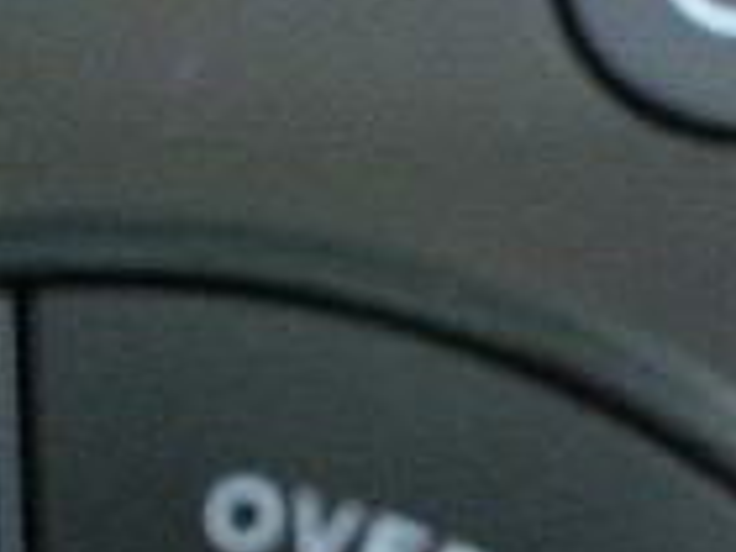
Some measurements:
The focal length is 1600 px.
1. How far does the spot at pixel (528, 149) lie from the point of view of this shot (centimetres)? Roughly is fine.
5
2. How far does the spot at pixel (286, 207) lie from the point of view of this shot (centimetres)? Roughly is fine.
5
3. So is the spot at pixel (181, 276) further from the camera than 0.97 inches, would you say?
Yes
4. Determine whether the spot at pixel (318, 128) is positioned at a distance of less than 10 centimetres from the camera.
Yes
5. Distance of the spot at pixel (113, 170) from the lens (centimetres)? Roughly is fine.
5
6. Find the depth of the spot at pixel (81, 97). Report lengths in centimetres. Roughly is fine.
5
